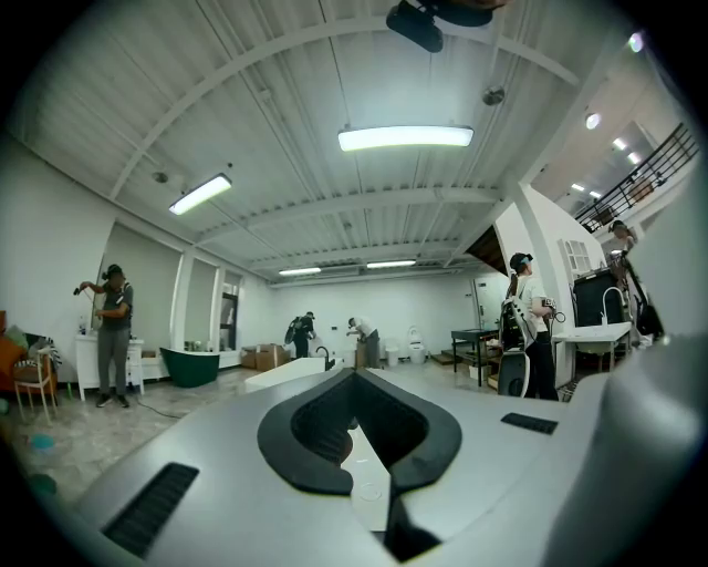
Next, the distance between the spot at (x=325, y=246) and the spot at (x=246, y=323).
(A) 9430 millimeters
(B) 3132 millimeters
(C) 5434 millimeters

(B)

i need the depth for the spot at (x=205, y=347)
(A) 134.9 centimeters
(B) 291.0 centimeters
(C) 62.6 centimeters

(B)

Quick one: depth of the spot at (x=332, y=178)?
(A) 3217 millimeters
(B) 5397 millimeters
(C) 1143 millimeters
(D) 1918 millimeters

(D)

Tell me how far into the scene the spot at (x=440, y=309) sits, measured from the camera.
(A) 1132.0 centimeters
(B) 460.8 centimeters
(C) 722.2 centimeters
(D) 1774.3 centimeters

(B)

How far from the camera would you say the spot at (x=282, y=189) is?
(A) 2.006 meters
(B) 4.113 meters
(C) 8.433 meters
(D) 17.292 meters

(A)

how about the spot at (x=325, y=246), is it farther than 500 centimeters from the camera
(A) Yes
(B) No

(B)

